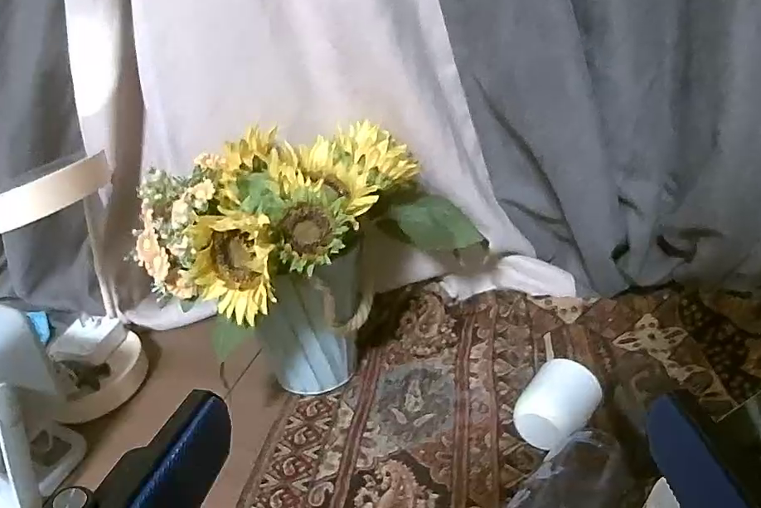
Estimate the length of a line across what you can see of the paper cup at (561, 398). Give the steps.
True size ~ 8.5 cm
Endpoints: (529, 443), (584, 367)
Apparent size = sqrt((584 - 529)**2 + (443 - 367)**2) = 94 px
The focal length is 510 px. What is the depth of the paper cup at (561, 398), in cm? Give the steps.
Distance from the camera = focal length * true size / apparent size = 510 * 8.5 / 94 = 46.1 cm
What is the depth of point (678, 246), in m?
0.565
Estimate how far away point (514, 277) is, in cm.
65.5
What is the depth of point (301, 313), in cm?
47.8
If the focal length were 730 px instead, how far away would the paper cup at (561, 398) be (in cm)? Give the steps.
Distance from the camera = focal length * true size / apparent size = 730 * 8.5 / 94 = 66.0 cm
